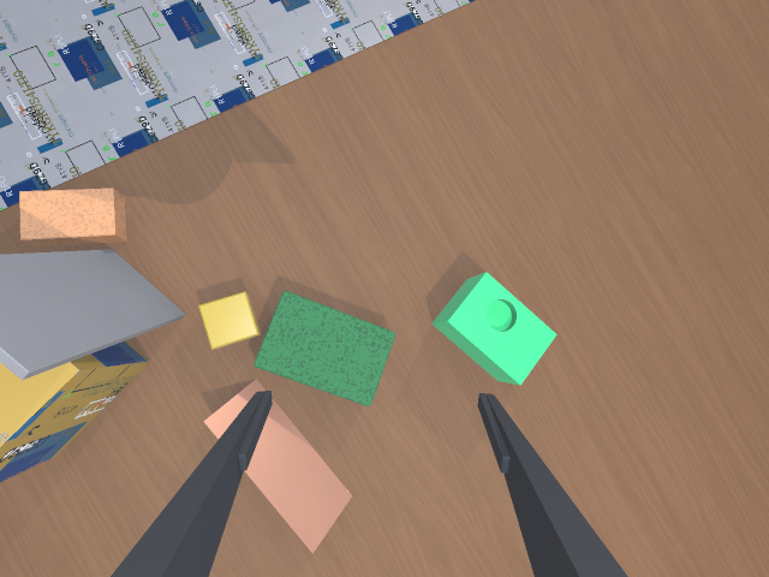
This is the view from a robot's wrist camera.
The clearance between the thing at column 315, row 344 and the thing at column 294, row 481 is 10 mm.
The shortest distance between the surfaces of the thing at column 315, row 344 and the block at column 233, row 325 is 5 mm.
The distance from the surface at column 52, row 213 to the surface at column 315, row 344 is 209 mm.
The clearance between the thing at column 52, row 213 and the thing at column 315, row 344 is 126 mm.
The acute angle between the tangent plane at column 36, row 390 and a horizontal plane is 0 degrees.
